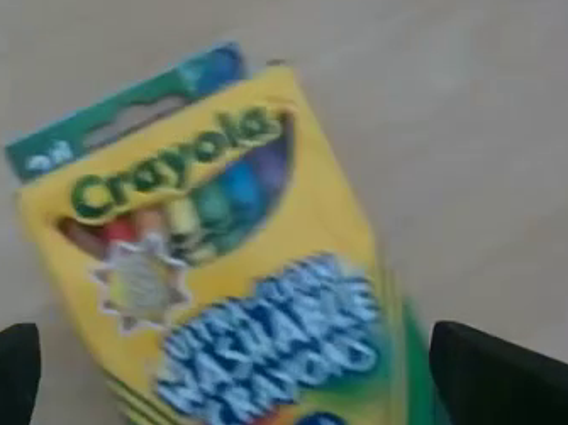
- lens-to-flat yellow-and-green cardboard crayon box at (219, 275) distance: 0.13 m
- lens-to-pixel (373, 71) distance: 0.18 m
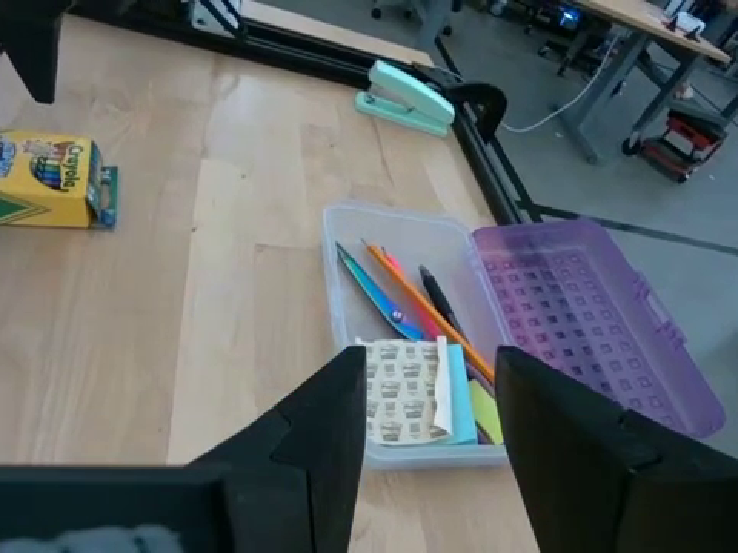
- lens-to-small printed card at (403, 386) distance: 0.32 m
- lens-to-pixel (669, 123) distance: 3.08 m
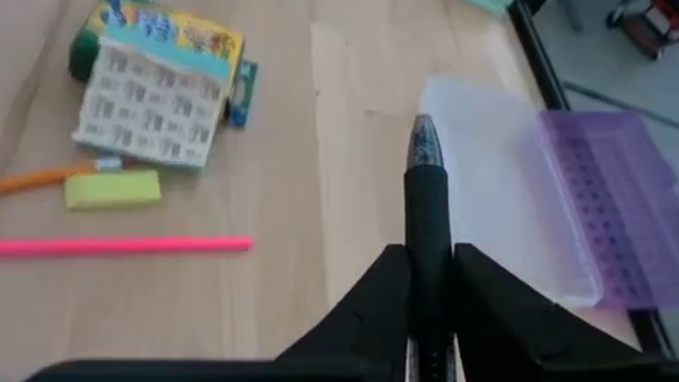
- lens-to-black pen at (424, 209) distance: 0.11 m
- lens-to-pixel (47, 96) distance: 0.31 m
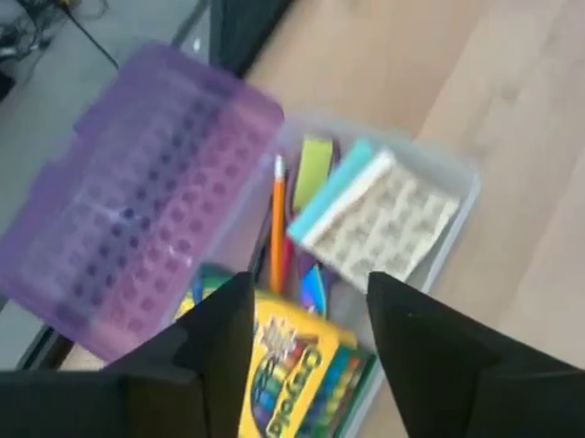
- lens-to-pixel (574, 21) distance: 0.27 m
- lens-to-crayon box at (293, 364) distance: 0.20 m
